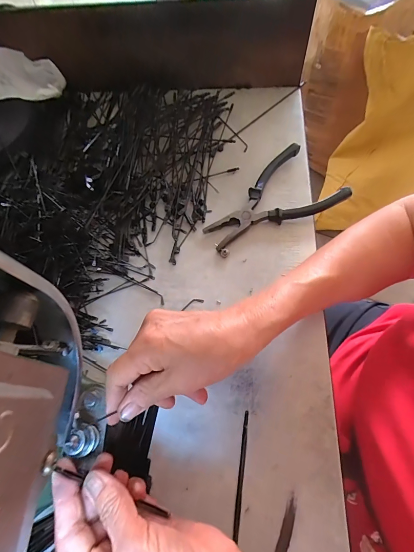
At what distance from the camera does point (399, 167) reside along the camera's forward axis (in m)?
0.963

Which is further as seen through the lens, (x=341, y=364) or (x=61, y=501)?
(x=341, y=364)

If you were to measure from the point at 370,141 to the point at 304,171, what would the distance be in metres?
0.807

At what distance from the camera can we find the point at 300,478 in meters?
0.257

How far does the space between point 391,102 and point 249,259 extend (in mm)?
855

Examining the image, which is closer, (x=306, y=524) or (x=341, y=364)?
(x=306, y=524)

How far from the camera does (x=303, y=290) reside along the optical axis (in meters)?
0.244

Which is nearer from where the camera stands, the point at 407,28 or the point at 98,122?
the point at 98,122

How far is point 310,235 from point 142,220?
8.20 inches

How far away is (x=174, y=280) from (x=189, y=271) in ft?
0.068

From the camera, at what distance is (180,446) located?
10.75 inches

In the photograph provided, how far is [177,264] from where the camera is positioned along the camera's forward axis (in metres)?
0.352

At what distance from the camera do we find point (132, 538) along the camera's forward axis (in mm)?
173

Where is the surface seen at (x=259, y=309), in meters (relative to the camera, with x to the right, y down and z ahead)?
(0.041, 0.026, 0.236)

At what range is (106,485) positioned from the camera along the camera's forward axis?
0.204 meters

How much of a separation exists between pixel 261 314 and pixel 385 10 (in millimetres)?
1031

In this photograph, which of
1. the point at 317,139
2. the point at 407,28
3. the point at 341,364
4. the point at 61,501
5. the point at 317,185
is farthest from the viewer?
the point at 317,185

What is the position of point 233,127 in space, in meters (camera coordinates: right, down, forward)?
(0.039, -0.216, 0.433)

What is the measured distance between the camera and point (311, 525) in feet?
0.803

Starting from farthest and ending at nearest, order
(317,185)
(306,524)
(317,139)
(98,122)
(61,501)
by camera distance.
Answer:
(317,185)
(317,139)
(98,122)
(306,524)
(61,501)

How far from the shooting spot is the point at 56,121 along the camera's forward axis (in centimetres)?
45.0

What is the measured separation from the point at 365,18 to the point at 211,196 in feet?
2.654

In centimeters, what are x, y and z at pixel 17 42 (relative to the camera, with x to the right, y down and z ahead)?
(-27.2, -33.5, 42.5)
